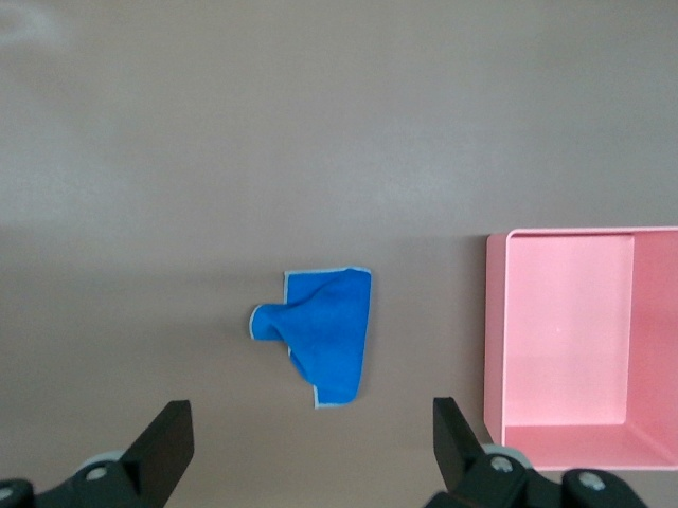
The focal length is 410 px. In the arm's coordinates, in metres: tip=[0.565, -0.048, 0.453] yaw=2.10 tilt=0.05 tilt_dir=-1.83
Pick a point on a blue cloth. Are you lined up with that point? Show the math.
Blue cloth: pixel (323, 333)
Where the gripper would land: (342, 271)
Error right in the image ≈ -0.029 m
Error up in the image ≈ -0.086 m
Image right, in the arm's axes = (cos(yaw), sin(yaw)) = (cos(2.10), sin(2.10)) = (-0.505, 0.863)
Image up, in the arm's axes = (-sin(yaw), cos(yaw)) = (-0.863, -0.505)
Move = error right × image right + error up × image up = -0.029 × (-0.505, 0.863) + (-0.086) × (-0.863, -0.505) = (0.089, 0.018) m
Goal = tip + move = (0.565, -0.048) + (0.089, 0.018) = (0.654, -0.030) m
Distance to move = √(0.089² + 0.018²) = 0.091 m
Lined up (within 0.02 m)? 0.091 ≥ 0.02, so no
